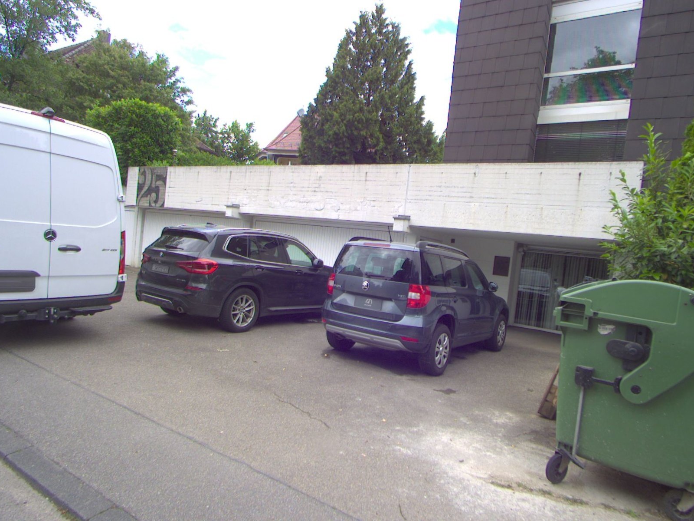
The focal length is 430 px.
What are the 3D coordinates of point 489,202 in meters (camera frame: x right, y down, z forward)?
(2.86, -1.13, 8.58)

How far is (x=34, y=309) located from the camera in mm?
4895

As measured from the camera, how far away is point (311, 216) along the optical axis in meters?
11.0

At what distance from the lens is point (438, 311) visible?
540cm

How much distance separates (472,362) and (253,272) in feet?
12.4

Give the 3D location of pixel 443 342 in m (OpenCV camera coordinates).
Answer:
(1.26, 1.02, 5.50)

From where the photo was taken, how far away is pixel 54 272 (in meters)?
5.09

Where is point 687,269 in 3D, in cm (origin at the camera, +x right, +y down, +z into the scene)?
(302, 7, 370)

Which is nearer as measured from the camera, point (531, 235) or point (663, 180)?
point (663, 180)

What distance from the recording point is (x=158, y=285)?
666 cm

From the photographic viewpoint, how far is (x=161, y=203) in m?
14.4

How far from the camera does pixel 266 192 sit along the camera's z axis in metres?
11.9

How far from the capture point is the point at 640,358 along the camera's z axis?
256cm

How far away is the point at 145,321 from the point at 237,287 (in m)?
1.71

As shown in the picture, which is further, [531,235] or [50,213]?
[531,235]

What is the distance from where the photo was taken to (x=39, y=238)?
16.2ft

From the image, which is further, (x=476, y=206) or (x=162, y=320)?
(x=476, y=206)

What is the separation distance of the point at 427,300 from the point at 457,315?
31.1 inches

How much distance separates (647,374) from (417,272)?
293cm

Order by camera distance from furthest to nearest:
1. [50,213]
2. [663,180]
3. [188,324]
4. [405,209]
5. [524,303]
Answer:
[524,303] > [405,209] > [188,324] > [50,213] > [663,180]

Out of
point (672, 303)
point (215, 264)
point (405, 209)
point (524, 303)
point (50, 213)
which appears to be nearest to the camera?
point (672, 303)

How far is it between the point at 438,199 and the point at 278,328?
14.0 feet

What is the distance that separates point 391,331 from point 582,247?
6790mm
